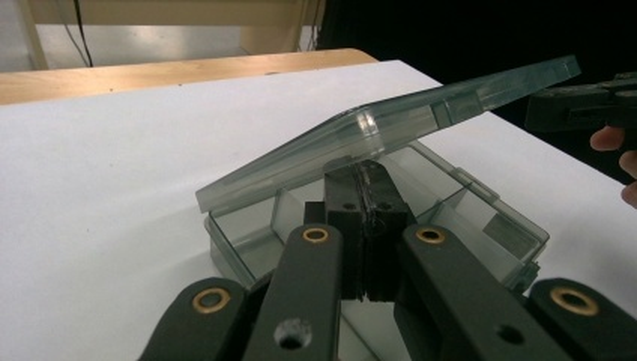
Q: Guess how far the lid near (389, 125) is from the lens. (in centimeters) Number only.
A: 8.9
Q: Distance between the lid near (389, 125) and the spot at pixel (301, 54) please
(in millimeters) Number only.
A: 514
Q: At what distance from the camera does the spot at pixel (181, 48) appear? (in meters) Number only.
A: 2.026
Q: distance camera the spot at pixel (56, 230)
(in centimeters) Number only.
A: 19.2
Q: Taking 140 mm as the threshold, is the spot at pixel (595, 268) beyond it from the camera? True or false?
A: true
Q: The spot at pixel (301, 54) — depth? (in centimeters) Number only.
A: 56.0
